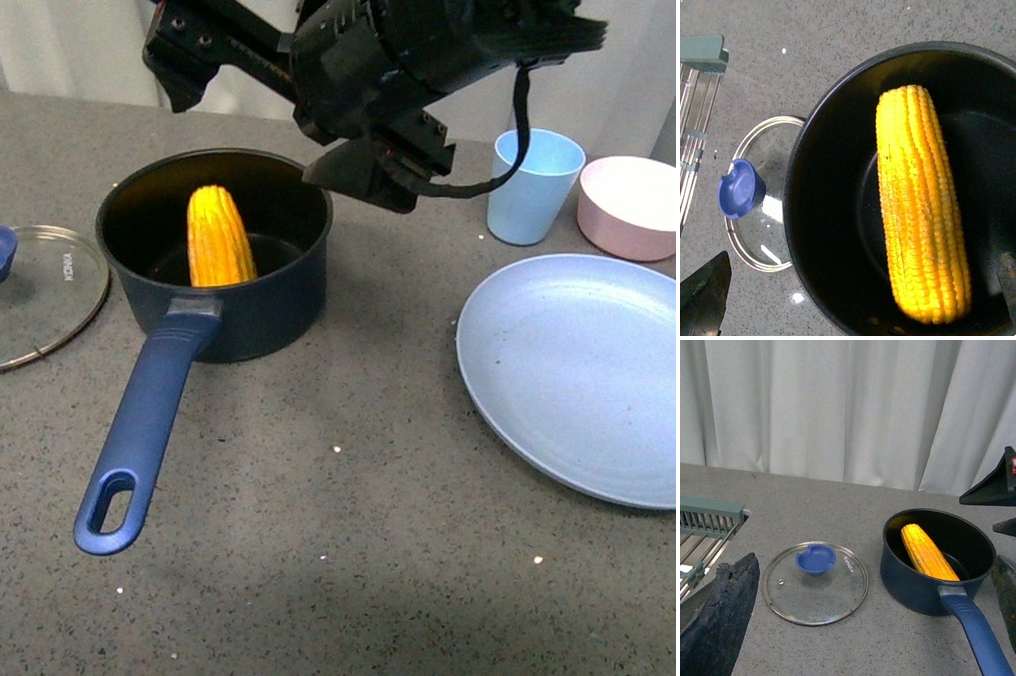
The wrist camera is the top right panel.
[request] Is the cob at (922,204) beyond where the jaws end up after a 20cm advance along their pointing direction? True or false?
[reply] False.
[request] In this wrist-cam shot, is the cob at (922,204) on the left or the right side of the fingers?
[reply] Right.
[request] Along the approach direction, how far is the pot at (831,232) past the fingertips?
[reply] 12.4cm.
